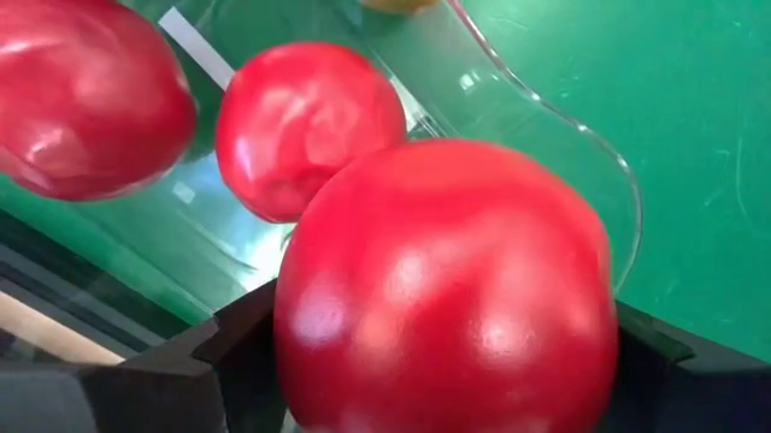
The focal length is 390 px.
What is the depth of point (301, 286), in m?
0.065
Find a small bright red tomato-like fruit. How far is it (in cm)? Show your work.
Location: (311, 113)
Edge pixels: (223, 177), (373, 67)
Size in the image = √((373 - 223)² + (177 - 67)²) = 186 px
True size ≈ 6.0 cm
Distance = focal length × true size / size in the image = 390 × 6.0 / 186 = 12.6 cm
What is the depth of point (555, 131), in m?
0.199
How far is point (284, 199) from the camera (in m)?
0.122
